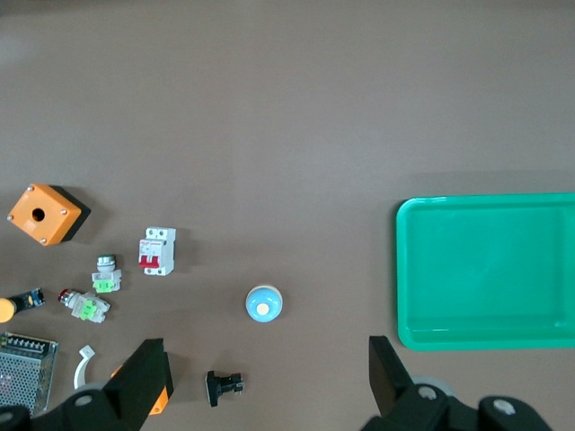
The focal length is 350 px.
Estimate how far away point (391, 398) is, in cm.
11.5
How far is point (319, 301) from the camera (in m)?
0.62
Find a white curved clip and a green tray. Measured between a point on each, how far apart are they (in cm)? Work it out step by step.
White curved clip: at (86, 352), depth ~ 61.7 cm
Green tray: at (486, 262), depth ~ 61.1 cm
Difference across the image ~ 73.0 cm
Depth difference = 61.7 - 61.1 = 0.6 cm
Distance = sqrt(difference across the image**2 + depth difference**2) = sqrt(73.0**2 + 0.6**2) = 73.0 cm
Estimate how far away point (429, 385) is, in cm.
10.7
